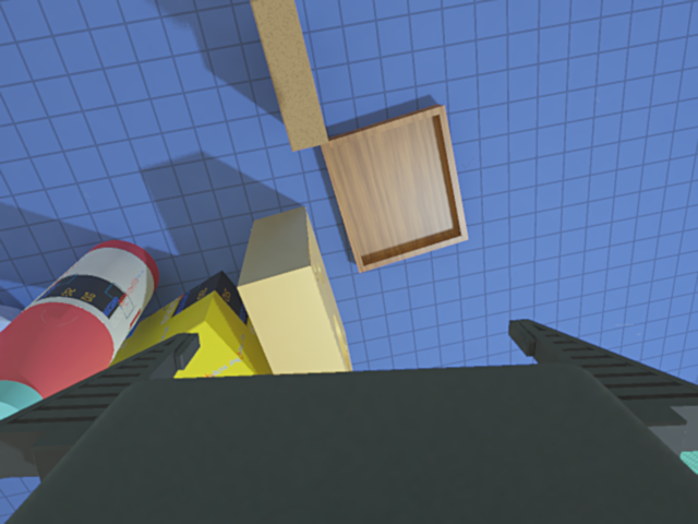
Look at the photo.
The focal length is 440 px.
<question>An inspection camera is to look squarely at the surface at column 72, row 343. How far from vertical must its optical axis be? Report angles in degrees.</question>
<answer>~66°</answer>
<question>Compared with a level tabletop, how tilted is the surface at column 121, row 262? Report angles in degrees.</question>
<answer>~90°</answer>
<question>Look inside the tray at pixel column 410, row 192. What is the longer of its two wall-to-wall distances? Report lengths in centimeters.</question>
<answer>~9.4 centimetres</answer>
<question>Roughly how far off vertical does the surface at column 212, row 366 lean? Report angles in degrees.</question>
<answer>~90°</answer>
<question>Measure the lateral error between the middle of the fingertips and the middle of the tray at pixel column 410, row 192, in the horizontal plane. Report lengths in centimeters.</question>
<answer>~5.9 centimetres</answer>
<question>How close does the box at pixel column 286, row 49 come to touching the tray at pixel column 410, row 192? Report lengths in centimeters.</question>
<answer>~1.1 centimetres</answer>
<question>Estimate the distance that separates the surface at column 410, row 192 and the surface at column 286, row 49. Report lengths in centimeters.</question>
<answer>~15.4 centimetres</answer>
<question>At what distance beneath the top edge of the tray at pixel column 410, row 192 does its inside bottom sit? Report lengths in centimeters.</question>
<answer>~1.1 centimetres</answer>
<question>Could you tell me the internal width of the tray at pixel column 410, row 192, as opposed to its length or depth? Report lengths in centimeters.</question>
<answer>~8.0 centimetres</answer>
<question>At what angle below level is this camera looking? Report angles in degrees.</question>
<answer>~65°</answer>
